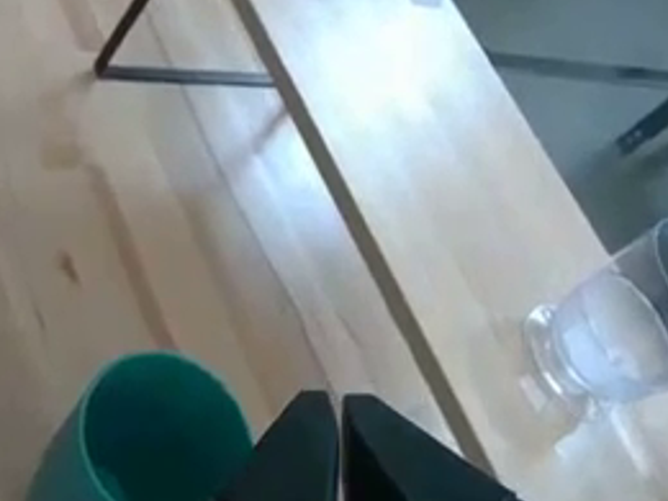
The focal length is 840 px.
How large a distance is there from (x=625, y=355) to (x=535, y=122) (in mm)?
2553

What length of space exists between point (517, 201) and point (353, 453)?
431mm

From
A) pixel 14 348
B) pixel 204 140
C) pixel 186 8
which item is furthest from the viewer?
pixel 186 8

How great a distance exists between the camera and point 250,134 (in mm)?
628

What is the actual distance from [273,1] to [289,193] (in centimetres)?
18.0

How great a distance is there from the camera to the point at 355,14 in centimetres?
51.1

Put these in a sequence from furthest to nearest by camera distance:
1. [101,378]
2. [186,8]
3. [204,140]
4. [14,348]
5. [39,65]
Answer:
[186,8]
[204,140]
[39,65]
[14,348]
[101,378]

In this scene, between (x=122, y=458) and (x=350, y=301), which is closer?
(x=122, y=458)

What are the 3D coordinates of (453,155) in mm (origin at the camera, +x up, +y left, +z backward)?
(54, -68, -490)

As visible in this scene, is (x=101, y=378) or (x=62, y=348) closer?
(x=101, y=378)

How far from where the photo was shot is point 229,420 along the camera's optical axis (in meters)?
0.363

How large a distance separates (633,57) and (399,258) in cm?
354.1

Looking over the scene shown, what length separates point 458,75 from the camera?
54.6 centimetres

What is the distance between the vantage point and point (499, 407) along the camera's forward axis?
1.307 ft

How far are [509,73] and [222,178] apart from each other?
2.510 metres

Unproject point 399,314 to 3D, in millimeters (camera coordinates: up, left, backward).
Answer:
(-31, -30, -402)

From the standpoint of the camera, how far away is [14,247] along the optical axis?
1.495ft

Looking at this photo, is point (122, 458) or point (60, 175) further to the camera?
point (60, 175)

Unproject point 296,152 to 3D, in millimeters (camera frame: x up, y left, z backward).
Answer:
(75, 30, -649)

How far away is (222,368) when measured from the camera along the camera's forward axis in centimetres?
49.8

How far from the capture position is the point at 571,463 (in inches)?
15.97

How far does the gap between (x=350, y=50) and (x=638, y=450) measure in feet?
0.883

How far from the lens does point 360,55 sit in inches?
19.29
